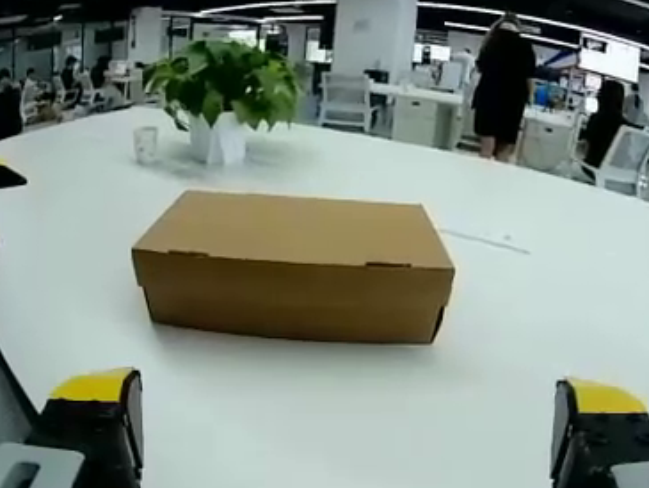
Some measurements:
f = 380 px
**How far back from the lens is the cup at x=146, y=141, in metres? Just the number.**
0.84

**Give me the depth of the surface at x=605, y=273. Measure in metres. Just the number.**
0.48

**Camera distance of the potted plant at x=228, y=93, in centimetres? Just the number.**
76

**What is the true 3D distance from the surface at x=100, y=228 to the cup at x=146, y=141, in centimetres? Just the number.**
39

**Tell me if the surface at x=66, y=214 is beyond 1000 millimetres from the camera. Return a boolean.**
false

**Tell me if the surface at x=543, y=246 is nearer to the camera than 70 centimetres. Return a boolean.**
true

